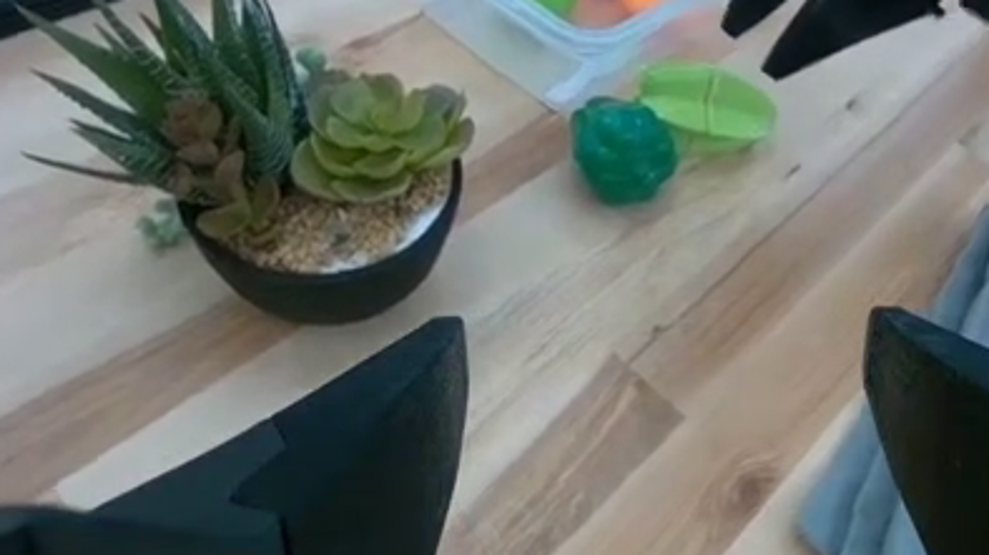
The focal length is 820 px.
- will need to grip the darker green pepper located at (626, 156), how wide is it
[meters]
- Edge to edge, the darker green pepper located at (626, 156) spans 0.05 m.
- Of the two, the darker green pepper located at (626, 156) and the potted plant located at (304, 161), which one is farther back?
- Of the darker green pepper located at (626, 156) and the potted plant located at (304, 161), the one sitting further away is the darker green pepper.
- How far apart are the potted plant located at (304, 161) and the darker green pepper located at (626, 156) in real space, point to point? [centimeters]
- Straight-line distance, the potted plant located at (304, 161) to the darker green pepper located at (626, 156): 15 cm.
